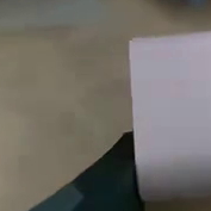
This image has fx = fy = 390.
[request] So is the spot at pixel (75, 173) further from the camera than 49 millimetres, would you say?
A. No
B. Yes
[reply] B
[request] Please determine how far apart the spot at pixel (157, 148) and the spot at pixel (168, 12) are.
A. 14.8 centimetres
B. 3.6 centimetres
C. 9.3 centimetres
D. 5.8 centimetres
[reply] D
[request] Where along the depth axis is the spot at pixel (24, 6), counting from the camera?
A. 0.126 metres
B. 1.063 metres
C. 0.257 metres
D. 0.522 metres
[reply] A
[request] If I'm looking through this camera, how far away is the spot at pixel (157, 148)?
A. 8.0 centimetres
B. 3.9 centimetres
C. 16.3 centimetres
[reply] A
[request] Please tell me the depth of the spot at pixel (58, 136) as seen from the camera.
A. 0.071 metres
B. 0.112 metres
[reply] B
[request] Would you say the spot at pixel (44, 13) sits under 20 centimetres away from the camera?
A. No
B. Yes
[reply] B
